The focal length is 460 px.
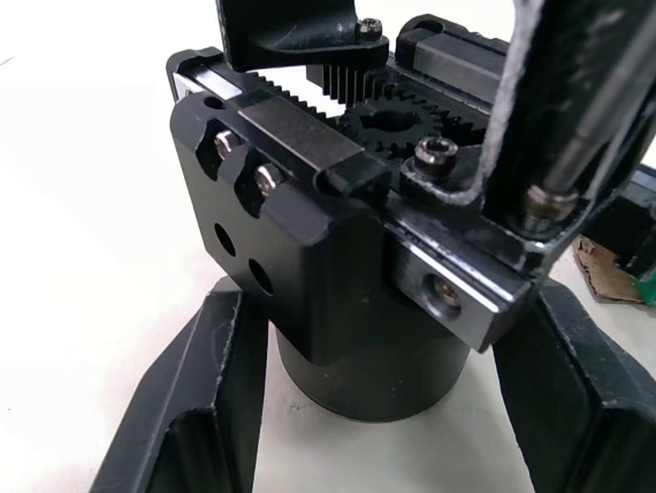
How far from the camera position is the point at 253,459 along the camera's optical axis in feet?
0.244

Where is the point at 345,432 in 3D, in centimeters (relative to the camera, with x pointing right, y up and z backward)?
(0.4, -3.9, -9.5)

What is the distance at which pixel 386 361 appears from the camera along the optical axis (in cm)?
7.9

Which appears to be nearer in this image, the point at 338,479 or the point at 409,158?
the point at 409,158

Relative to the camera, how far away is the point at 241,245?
67 millimetres

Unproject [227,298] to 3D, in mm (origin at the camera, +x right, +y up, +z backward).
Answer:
(-16, -8, -73)

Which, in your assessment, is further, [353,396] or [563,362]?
[353,396]

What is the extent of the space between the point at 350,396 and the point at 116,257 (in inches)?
3.02

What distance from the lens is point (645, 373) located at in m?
0.060

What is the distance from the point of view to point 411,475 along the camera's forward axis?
0.291 feet

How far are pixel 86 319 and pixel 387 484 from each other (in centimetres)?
7.9

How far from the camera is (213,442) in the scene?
0.203ft

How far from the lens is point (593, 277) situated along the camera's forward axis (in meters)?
0.126

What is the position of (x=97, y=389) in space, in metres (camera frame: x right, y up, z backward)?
(-0.050, -0.031, -0.098)

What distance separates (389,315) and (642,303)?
0.093 m

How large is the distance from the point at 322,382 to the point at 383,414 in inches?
0.60

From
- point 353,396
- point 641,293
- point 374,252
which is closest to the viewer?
point 374,252

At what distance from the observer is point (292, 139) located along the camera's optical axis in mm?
62

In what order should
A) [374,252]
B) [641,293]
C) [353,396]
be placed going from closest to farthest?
[374,252] < [353,396] < [641,293]

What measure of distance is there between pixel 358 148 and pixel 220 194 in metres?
0.021

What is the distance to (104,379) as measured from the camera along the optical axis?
100 millimetres

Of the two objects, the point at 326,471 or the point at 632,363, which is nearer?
the point at 632,363
